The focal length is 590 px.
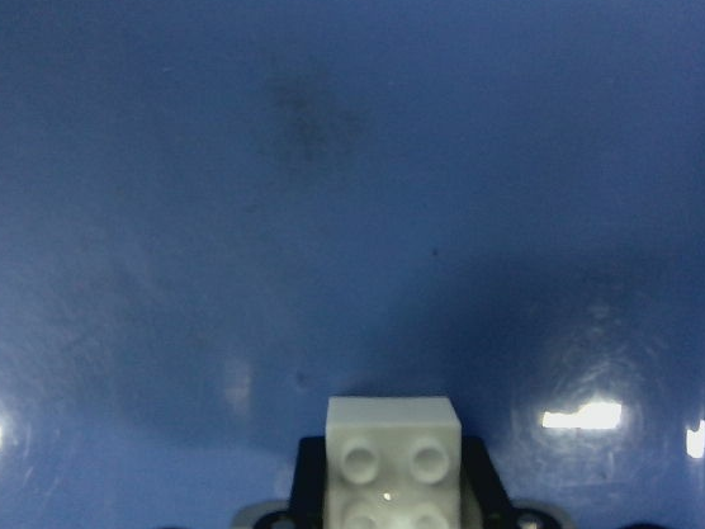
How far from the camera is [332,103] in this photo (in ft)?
0.494

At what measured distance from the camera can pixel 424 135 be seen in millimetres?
153

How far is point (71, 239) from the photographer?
0.157 meters

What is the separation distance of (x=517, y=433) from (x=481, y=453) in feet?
0.088

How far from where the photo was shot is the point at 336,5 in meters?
0.145

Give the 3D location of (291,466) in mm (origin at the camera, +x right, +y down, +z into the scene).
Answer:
(-17, 57, 168)

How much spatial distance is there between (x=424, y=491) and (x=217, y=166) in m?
0.095

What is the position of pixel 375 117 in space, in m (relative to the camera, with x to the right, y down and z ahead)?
(0.006, -0.038, 0.152)

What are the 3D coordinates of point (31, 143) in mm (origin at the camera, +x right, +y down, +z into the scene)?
(-83, -31, 152)

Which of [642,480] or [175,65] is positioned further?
[642,480]

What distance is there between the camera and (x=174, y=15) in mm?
145

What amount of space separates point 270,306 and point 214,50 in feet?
0.219

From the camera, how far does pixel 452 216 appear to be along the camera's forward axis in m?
0.157

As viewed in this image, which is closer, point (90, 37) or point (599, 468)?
point (90, 37)

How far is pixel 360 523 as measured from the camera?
0.141 metres

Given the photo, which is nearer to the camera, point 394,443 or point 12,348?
point 394,443

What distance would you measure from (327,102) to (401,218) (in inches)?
1.40

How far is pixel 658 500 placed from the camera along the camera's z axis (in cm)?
17.0

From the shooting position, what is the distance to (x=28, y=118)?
151 mm

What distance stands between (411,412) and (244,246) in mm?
61

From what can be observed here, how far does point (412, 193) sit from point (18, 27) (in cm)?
10.8
